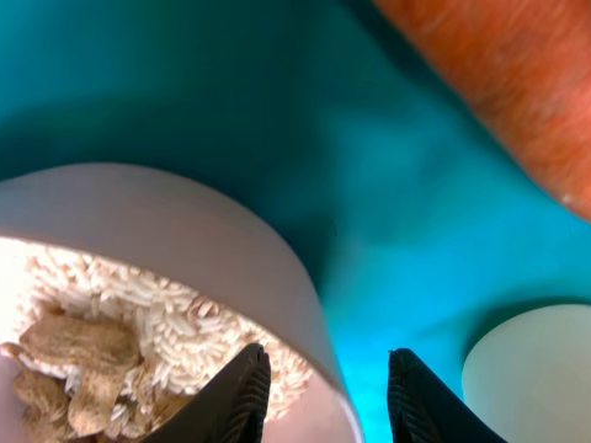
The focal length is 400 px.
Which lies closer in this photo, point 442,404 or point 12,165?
point 442,404

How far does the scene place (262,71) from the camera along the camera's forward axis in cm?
8.9

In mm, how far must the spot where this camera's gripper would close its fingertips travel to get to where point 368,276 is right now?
33

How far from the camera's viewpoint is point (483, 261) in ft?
0.372

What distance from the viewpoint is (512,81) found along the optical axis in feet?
0.207

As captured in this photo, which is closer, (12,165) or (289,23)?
(289,23)

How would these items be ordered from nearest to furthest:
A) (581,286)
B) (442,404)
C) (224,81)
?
(442,404)
(224,81)
(581,286)

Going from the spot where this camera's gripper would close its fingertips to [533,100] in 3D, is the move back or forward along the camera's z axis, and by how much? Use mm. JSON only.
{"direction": "back", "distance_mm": 31}

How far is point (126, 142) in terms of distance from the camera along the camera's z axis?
0.100m

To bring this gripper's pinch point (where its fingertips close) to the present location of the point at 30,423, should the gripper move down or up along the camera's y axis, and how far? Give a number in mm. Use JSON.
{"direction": "down", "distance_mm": 26}

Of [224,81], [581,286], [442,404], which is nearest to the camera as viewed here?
[442,404]

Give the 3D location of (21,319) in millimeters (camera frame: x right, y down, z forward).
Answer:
(-77, 28, 119)

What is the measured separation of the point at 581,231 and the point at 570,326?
0.028m

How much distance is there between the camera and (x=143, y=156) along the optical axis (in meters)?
0.101

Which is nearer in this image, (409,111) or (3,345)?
(409,111)

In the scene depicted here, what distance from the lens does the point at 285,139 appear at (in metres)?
0.097

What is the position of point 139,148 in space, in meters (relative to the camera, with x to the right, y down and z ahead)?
(-0.037, -0.018, 0.100)

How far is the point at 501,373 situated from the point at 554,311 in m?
0.026

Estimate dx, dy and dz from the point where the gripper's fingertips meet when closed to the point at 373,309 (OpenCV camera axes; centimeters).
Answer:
(1.8, -0.6, 3.1)

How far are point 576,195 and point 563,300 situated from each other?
0.207 feet

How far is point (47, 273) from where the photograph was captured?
108 millimetres

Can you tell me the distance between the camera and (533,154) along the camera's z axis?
71 mm

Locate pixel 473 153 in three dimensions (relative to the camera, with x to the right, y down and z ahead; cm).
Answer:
(4.4, -1.7, 9.6)

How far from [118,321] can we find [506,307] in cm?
11.6

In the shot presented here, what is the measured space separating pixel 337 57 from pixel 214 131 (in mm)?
33

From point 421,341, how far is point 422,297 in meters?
0.021

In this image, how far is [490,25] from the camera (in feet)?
0.195
